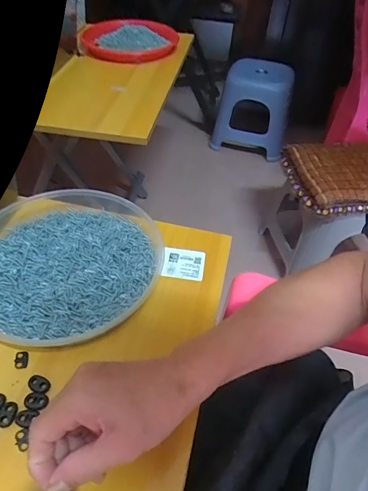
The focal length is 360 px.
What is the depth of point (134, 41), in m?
0.917
